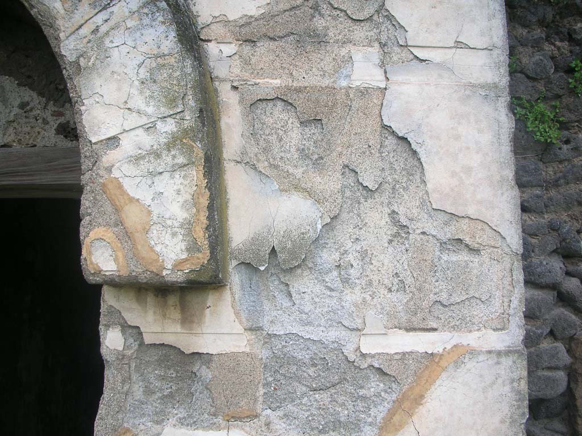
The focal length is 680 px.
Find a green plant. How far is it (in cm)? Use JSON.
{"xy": [539, 118], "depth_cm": 250.2}
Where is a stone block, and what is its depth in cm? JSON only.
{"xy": [548, 357], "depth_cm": 239.8}
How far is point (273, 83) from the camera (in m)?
1.836
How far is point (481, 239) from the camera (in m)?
1.829
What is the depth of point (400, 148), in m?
1.836
